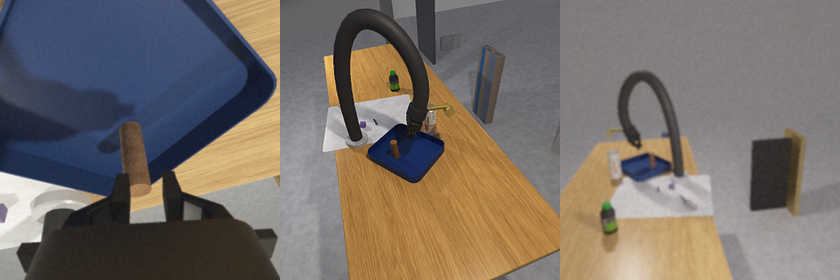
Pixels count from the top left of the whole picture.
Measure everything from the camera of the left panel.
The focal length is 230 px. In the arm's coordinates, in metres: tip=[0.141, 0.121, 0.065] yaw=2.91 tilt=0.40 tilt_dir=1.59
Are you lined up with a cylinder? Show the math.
Cylinder: at (134, 158)
Where the gripper would land: (130, 87)
Gap right in the image ≈ -0.004 m
Gap up in the image ≈ -0.045 m
Image right, in the arm's axes = (cos(yaw), sin(yaw)) = (cos(2.91), sin(2.91)) = (-0.973, 0.230)
Image up, in the arm's axes = (-sin(yaw), cos(yaw)) = (-0.230, -0.973)
Move = gap right × image right + gap up × image up = -0.004 × (-0.973, 0.230) + (-0.045) × (-0.230, -0.973) = (0.014, 0.043) m
Target = tip + move = (0.141, 0.121) + (0.014, 0.043) = (0.155, 0.164) m
Length of the move = √(0.014² + 0.043²) = 0.045 m
Lined up (within 0.02 m)? 0.045 ≥ 0.02, so no
